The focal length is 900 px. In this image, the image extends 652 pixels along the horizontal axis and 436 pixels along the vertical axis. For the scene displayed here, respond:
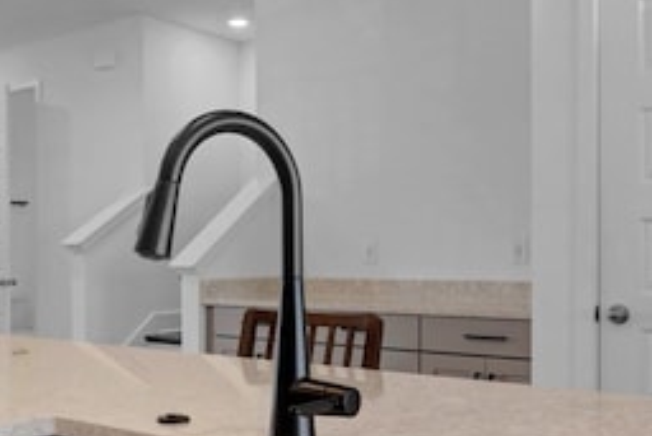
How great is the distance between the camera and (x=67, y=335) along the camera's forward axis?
19.1 feet

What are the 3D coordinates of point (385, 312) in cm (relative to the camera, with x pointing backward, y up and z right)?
(-381, -40, 24)

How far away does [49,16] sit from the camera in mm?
5623

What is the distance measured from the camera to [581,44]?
295cm

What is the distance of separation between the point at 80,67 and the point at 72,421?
206 inches

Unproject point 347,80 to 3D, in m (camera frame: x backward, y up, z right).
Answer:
(-4.72, 0.70, 0.09)

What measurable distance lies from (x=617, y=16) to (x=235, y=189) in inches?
142

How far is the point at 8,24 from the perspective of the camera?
5.77m

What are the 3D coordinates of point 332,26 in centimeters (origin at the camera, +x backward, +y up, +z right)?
(-479, 99, 2)

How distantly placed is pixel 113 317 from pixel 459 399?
4507 mm

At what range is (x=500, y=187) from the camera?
4213 millimetres

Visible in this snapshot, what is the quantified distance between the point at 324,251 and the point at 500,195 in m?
1.00

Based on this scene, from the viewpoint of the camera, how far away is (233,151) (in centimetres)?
616

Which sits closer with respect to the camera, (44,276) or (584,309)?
(584,309)

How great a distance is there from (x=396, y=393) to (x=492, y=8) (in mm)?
3234

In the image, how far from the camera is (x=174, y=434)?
3.30 feet

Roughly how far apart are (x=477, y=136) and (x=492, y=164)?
16cm

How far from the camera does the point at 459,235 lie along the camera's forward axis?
14.2ft

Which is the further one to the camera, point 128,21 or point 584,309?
point 128,21

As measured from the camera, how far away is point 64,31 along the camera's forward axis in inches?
237
